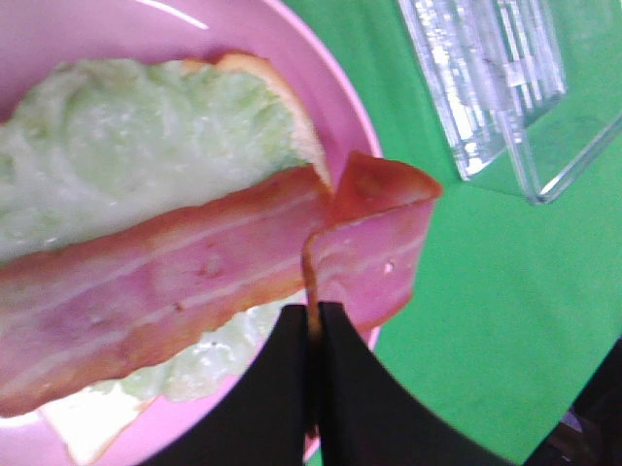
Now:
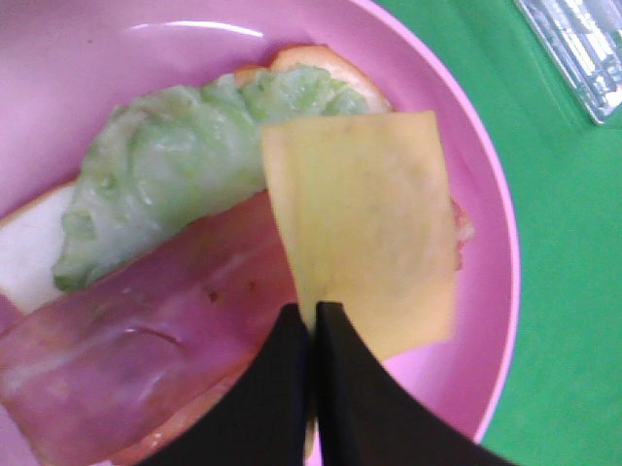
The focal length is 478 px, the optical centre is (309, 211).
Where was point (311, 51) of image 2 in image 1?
[254, 62]
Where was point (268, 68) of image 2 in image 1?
[214, 66]
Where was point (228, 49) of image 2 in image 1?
[177, 37]
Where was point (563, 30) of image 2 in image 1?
[450, 99]
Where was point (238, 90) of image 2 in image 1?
[183, 78]
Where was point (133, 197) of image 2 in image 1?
[61, 152]
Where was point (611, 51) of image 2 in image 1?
[481, 125]
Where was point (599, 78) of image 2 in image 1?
[469, 144]
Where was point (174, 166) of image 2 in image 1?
[109, 132]
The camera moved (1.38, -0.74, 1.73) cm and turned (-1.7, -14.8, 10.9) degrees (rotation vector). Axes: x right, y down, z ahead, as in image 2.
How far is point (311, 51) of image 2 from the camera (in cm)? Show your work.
Match in image 1: (254, 62)
Lens distortion: small
Without the rotation = (254, 62) rotated by (1.7, 14.8, -10.9) degrees = (349, 48)
Shift in x = 349 - 311 = 38 px
Pixels from centre = 349 - 309 = 40 px
Depth = (focal length × move right - pixels from centre × move ahead) / shift = (478 × 1.38 - 40 × 1.73) / 38 = (659.64 - 69.2) / 38 = 590.44 / 38 = 15.5 cm
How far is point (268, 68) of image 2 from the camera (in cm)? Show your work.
Match in image 1: (214, 66)
Lens distortion: small
Without the rotation = (214, 66) rotated by (1.7, 14.8, -10.9) degrees = (311, 63)
Shift in x = 311 - 268 = 43 px
Pixels from centre = 311 - 309 = 2 px
Depth = (focal length × move right - pixels from centre × move ahead) / shift = (478 × 1.38 - 2 × 1.73) / 43 = (659.64 - 3.46) / 43 = 656.18 / 43 = 15.3 cm
